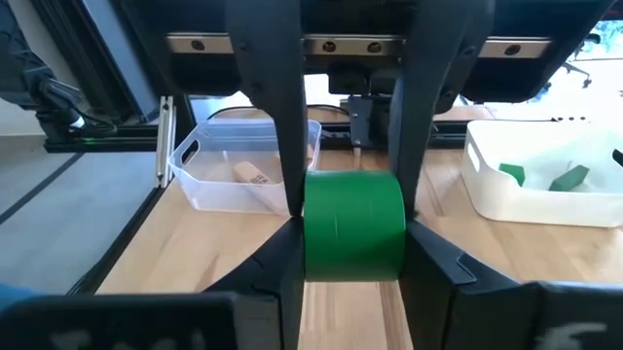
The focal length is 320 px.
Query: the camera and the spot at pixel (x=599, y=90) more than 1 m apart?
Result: Yep
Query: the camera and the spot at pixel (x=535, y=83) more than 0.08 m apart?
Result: Yep
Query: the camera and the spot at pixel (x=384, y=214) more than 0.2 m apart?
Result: Nope
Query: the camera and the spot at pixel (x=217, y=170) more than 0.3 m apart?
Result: Yep
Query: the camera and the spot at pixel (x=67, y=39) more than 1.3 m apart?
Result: Yep
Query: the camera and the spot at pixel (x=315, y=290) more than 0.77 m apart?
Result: Nope
